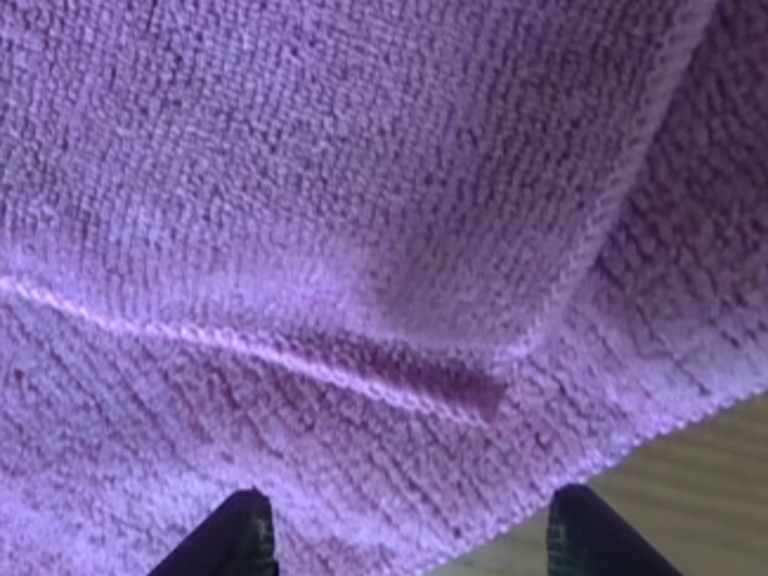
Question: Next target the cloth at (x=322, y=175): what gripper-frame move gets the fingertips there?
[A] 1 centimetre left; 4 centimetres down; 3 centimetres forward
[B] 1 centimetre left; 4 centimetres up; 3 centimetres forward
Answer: B

